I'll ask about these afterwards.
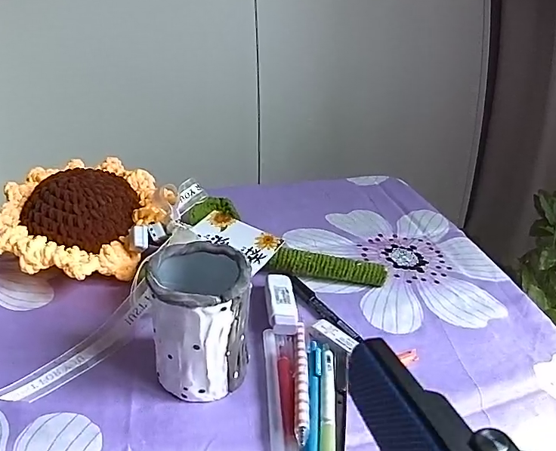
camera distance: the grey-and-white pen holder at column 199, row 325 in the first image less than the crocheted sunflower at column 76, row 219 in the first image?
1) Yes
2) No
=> 1
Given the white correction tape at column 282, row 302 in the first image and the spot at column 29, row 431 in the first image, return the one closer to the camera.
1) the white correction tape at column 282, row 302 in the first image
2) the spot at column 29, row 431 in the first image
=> 2
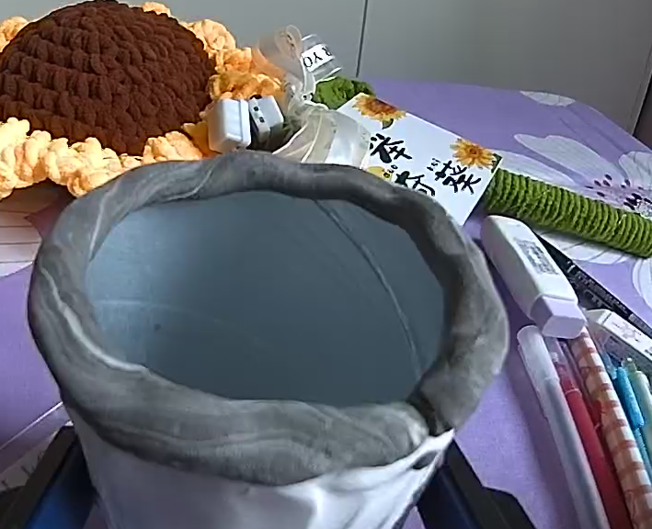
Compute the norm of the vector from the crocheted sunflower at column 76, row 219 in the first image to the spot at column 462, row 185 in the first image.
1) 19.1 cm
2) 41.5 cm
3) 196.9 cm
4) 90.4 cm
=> 4
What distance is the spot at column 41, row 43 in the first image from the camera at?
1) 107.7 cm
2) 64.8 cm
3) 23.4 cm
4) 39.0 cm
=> 2
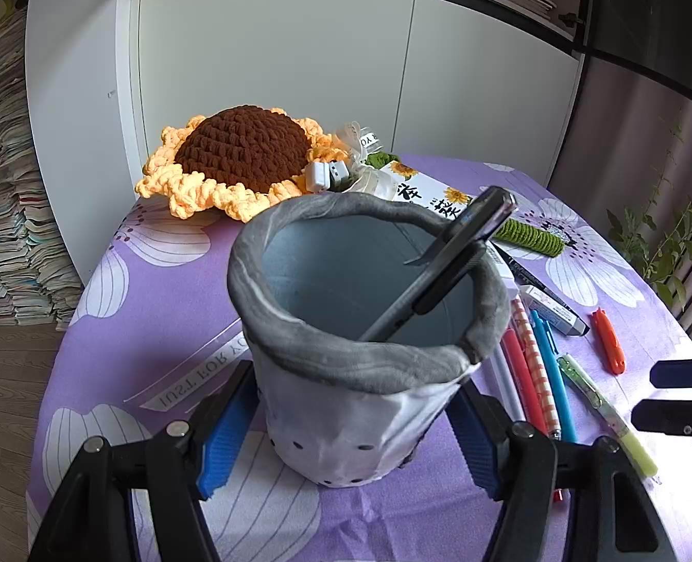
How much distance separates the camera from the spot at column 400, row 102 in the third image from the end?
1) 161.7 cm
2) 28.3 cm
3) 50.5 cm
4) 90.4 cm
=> 4
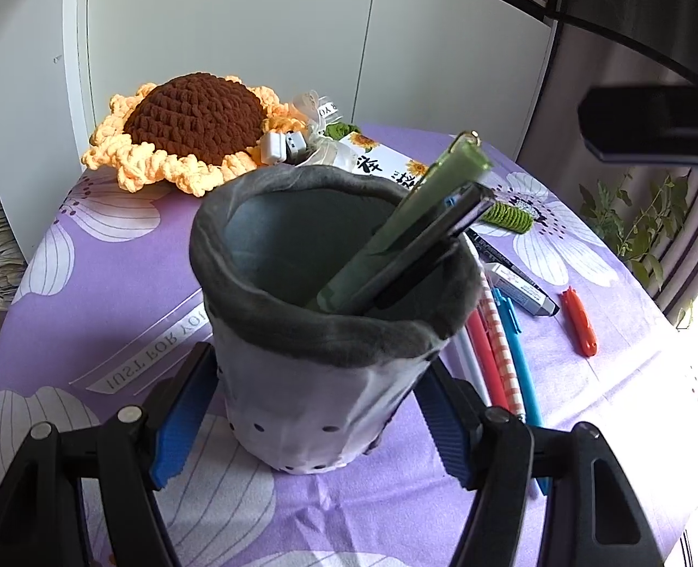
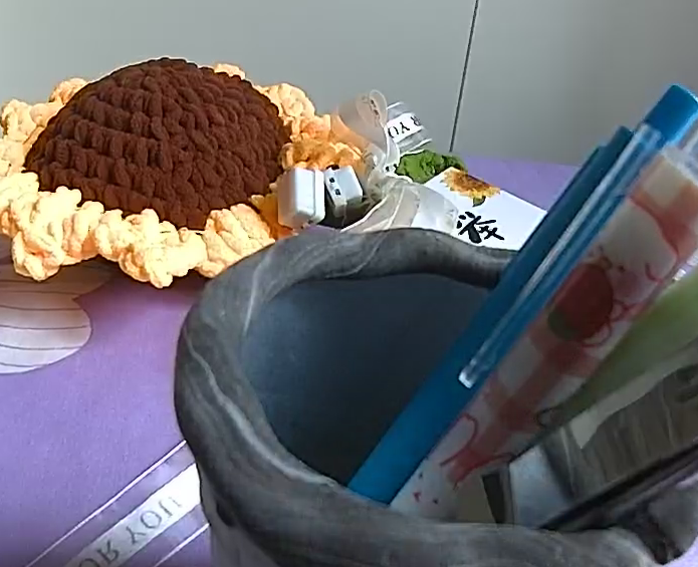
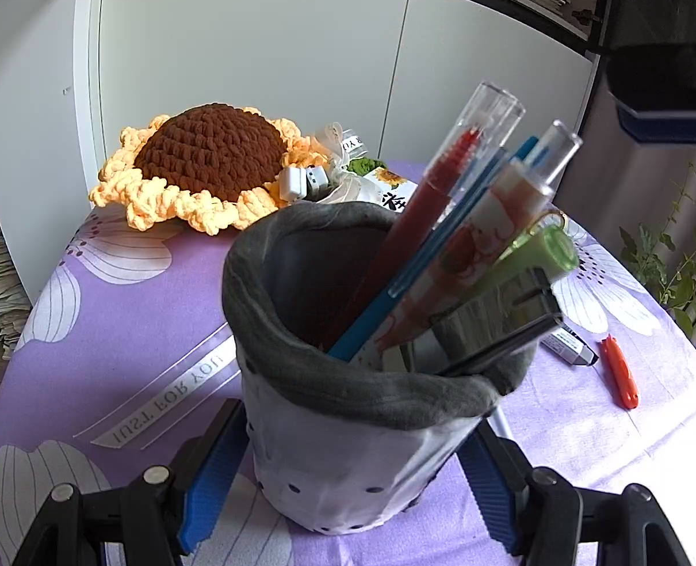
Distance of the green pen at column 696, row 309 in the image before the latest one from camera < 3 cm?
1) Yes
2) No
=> 2
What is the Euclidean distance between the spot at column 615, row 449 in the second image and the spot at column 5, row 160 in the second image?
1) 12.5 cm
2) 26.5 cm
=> 2
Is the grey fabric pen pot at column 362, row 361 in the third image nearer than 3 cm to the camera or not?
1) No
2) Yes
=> 1
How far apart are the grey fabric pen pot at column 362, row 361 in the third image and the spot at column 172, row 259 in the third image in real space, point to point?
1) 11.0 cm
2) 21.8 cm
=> 2
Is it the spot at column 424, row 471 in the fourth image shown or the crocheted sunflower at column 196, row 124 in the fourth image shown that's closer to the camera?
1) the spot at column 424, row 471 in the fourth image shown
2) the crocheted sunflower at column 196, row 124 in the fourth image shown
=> 1
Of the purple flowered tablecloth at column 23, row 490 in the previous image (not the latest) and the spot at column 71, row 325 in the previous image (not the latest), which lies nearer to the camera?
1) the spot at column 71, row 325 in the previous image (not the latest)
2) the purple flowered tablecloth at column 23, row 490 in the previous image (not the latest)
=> 2
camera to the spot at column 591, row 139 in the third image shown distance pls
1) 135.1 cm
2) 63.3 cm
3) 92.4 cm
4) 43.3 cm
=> 2
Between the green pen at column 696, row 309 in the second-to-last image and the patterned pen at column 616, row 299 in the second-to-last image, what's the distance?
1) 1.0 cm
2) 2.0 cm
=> 1
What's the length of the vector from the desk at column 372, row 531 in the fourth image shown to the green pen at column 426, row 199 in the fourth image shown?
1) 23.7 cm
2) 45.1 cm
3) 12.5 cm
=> 3
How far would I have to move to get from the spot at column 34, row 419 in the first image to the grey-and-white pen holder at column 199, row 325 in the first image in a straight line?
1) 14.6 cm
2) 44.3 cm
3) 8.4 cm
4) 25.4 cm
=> 1
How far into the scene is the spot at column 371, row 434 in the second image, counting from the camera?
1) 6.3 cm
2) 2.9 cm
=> 1
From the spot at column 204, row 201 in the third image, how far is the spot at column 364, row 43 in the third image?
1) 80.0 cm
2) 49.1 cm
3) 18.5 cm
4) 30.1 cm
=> 2
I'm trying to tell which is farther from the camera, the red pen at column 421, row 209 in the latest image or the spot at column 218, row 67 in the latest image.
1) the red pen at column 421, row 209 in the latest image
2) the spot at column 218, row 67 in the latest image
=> 2
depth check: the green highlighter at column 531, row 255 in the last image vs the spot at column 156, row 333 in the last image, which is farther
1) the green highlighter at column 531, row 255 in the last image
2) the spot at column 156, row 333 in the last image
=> 2
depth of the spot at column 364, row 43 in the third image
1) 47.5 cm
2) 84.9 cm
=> 1
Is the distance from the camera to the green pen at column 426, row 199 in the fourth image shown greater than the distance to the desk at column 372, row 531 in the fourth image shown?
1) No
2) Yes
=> 1
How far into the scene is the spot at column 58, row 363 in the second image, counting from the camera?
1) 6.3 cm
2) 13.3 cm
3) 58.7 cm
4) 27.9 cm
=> 1
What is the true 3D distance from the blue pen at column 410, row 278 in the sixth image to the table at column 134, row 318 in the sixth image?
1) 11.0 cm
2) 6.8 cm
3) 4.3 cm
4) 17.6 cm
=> 4
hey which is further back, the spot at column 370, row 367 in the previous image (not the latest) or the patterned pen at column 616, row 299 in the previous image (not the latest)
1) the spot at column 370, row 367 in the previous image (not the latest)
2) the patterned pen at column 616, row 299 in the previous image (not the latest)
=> 1
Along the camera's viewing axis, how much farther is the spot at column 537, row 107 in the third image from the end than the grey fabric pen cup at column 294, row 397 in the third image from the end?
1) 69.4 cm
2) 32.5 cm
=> 1
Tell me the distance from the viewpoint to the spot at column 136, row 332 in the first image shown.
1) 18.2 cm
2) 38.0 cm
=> 2
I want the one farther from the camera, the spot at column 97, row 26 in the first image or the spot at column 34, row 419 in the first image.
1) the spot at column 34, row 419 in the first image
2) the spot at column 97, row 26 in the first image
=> 2
